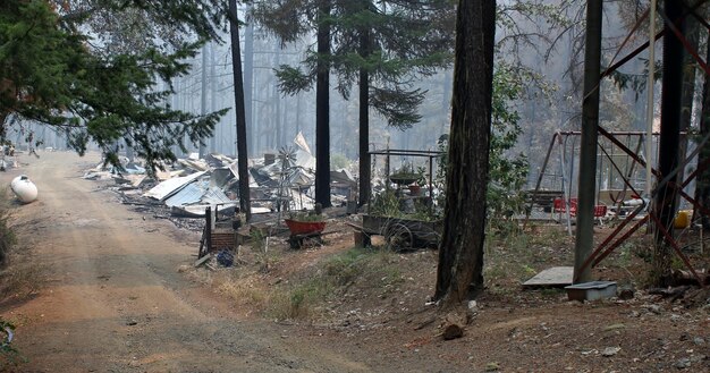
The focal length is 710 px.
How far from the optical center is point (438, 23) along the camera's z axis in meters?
22.5

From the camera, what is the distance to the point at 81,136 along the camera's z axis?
8.83 meters

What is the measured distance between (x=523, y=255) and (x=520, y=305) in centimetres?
333

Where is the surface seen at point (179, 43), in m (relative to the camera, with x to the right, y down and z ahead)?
(-5.08, -4.14, 20.42)

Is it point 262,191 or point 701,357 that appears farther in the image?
point 262,191

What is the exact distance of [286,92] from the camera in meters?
25.4

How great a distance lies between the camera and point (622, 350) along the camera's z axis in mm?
6680

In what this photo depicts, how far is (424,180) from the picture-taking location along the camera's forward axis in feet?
54.6

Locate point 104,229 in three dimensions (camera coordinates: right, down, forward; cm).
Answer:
(-1001, 172, 2822)

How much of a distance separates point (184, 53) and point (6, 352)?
4394 millimetres

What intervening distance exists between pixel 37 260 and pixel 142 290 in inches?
251

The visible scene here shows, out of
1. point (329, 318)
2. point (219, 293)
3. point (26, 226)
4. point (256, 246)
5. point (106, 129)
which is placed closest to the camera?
point (106, 129)

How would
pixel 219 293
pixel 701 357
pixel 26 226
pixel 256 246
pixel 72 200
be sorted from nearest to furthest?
pixel 701 357
pixel 219 293
pixel 256 246
pixel 26 226
pixel 72 200

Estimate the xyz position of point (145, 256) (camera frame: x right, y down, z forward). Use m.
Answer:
(-6.51, 2.19, 21.92)

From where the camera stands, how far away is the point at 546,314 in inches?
336

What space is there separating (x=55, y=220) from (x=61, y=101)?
25698mm

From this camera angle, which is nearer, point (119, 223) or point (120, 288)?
point (120, 288)

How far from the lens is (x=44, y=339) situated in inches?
436

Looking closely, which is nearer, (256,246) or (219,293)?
(219,293)

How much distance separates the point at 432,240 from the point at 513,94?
3.55 m

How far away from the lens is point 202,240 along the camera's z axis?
20531 millimetres

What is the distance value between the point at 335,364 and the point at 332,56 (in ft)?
50.8

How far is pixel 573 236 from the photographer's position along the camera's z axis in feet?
47.1
